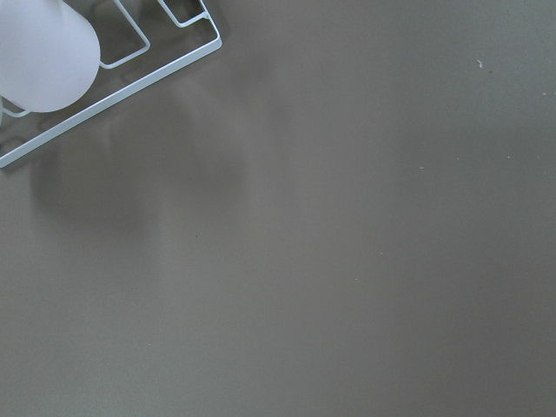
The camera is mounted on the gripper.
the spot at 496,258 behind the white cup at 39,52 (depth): 0.106 m
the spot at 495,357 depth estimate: 0.334 m
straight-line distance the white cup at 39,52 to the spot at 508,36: 0.365 m
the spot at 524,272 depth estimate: 0.338 m
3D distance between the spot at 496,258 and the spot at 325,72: 0.215 m
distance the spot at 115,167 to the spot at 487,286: 0.333 m
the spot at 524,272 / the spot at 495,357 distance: 0.075 m
